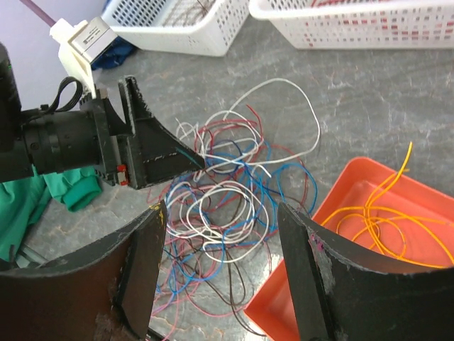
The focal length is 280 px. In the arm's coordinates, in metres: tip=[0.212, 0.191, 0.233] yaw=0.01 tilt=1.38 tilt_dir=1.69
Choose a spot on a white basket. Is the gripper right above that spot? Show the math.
White basket: pixel (349, 24)
Going straight down, the gripper lands at: (311, 266)
Error right in the image ≈ 0.104 m
Error up in the image ≈ 0.268 m
Image right, in the arm's axes = (cos(yaw), sin(yaw)) = (cos(0.01), sin(0.01)) = (1.000, 0.010)
Image up, in the arm's axes = (-sin(yaw), cos(yaw)) = (-0.010, 1.000)
Move = error right × image right + error up × image up = 0.104 × (1.000, 0.010) + 0.268 × (-0.010, 1.000) = (0.101, 0.269) m
Target = tip + move = (0.212, 0.191) + (0.101, 0.269) = (0.313, 0.460) m
Length of the move = √(0.101² + 0.269²) = 0.287 m
Lined up (within 0.02 m)? 0.287 ≥ 0.02, so no
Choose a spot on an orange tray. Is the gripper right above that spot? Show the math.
Orange tray: pixel (270, 308)
Going straight down, the gripper lands at: (311, 266)
Error right in the image ≈ -0.051 m
Error up in the image ≈ -0.043 m
Image right, in the arm's axes = (cos(yaw), sin(yaw)) = (cos(0.01), sin(0.01)) = (1.000, 0.010)
Image up, in the arm's axes = (-sin(yaw), cos(yaw)) = (-0.010, 1.000)
Move = error right × image right + error up × image up = -0.051 × (1.000, 0.010) + (-0.043) × (-0.010, 1.000) = (-0.051, -0.044) m
Target = tip + move = (0.212, 0.191) + (-0.051, -0.044) = (0.161, 0.147) m
Length of the move = √((-0.051)² + (-0.044)²) = 0.067 m
Lined up (within 0.02 m)? 0.067 ≥ 0.02, so no
